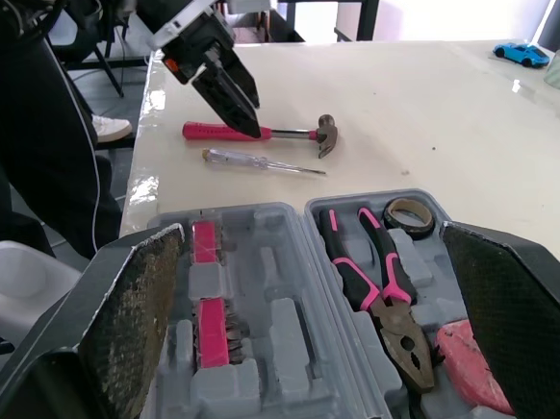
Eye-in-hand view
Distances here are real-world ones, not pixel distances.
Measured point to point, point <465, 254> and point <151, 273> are 0.072 m apart.
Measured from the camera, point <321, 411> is 0.199 m away.
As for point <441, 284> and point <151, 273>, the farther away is point <441, 284>.
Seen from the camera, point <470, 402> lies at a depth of 0.204 m.
